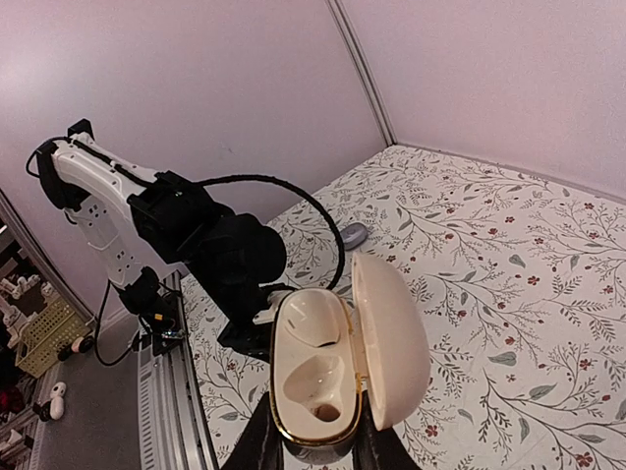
By my estimate, the surface at (555,29) is 35.6 cm from the camera.
The surface at (429,282) has a depth from the camera of 46.4 cm.
A string stretched from the surface at (371,160) to the surface at (429,282) would measure 52.6 cm.
The actual distance between the surface at (307,437) and the surface at (555,29) is close to 59.9 cm.
